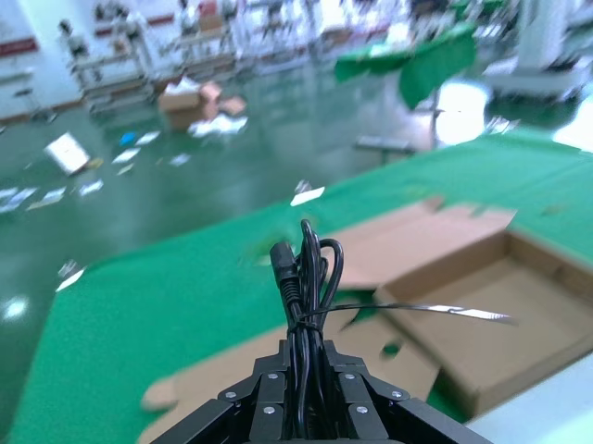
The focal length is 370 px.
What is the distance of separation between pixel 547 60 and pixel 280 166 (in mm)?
2400

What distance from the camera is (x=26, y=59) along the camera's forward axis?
593.1cm

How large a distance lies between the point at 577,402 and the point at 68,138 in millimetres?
4381

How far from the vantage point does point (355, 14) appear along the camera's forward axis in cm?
674.4

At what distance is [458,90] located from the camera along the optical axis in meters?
3.893

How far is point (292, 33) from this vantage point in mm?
7061

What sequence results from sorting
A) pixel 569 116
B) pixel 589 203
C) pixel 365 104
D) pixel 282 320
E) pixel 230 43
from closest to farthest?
pixel 282 320, pixel 589 203, pixel 569 116, pixel 365 104, pixel 230 43

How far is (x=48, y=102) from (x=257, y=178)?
5460 mm

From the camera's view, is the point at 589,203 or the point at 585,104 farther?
the point at 585,104

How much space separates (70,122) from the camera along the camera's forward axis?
5780mm

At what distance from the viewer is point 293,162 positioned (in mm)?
3107

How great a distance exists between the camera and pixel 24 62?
5.931 m

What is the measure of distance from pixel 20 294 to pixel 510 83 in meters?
4.154

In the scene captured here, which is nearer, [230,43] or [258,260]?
[258,260]

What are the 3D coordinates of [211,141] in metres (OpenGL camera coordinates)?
(-0.882, 0.841, -3.896)

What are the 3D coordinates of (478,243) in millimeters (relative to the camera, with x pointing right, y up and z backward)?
(278, -35, -546)

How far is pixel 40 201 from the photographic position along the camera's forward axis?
10.838ft

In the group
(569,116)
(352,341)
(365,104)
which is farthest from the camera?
(365,104)

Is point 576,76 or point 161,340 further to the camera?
point 576,76

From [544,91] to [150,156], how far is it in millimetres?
3774

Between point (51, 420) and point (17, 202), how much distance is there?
3751mm

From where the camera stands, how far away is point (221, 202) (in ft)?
8.937

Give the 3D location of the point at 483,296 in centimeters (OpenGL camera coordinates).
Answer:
(27.1, -10.9, -51.7)
